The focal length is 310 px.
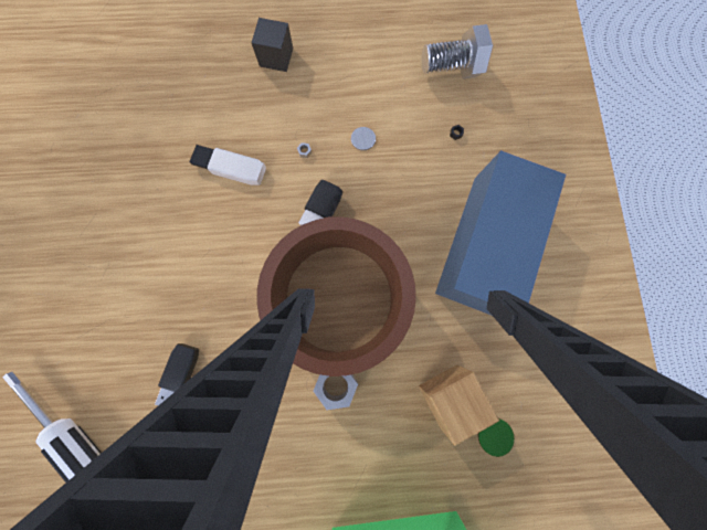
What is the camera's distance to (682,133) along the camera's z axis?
116.3 cm

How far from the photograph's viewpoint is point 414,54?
259 mm

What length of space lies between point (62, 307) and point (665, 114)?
1798 millimetres

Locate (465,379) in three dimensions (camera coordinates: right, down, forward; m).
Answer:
(0.068, 0.070, 0.188)

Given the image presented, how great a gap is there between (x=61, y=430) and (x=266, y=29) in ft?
1.013

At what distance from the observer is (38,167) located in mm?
236

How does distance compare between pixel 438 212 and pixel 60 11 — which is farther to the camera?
pixel 60 11

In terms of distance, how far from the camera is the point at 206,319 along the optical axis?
0.221m

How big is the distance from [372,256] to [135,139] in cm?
20.8

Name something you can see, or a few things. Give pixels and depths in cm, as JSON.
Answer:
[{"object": "coin", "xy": [497, 438], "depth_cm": 21.0}, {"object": "plug", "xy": [322, 202], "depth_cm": 22.0}, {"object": "block", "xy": [458, 403], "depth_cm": 18.5}, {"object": "nut", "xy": [333, 399], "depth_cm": 20.5}]

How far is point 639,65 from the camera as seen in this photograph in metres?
1.207

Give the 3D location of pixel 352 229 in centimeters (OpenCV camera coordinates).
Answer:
(0.0, -2.1, 18.4)

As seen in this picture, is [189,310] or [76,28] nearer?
[189,310]

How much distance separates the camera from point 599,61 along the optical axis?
3.957ft

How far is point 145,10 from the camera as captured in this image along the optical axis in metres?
0.261

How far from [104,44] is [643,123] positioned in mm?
1630

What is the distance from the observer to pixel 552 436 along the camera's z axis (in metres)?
0.213

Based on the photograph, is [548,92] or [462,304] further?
[548,92]
